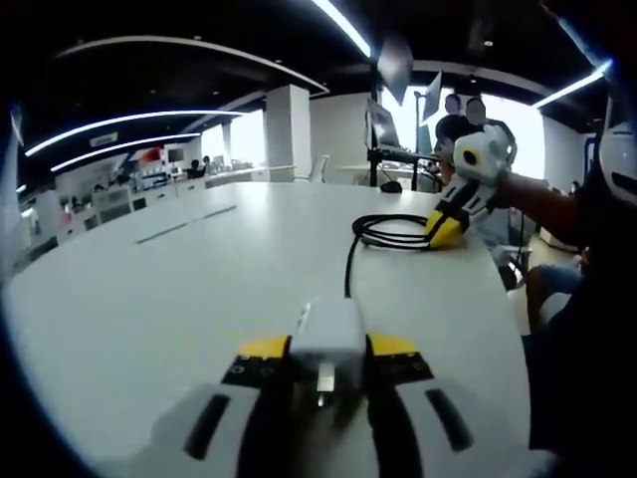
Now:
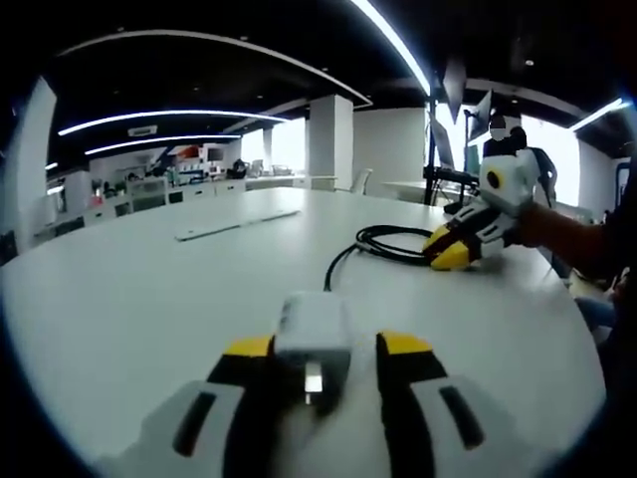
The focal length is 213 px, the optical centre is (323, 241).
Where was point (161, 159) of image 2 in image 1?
[124, 166]
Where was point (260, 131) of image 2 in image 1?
[219, 127]
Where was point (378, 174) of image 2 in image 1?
[336, 160]
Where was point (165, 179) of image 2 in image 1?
[128, 187]
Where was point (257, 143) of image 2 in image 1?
[217, 139]
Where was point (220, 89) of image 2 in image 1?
[177, 89]
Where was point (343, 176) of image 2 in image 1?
[302, 164]
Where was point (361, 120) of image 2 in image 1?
[318, 108]
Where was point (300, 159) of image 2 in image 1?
[260, 152]
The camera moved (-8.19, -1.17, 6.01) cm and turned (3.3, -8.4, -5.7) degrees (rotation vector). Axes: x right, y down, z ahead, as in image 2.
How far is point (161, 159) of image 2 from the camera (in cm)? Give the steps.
In image 1: (124, 166)
Lens distortion: too large to triangulate
Depth ≈ 382.4 cm
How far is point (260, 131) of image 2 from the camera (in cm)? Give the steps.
In image 1: (219, 127)
Lens distortion: too large to triangulate
Depth ≈ 595.5 cm
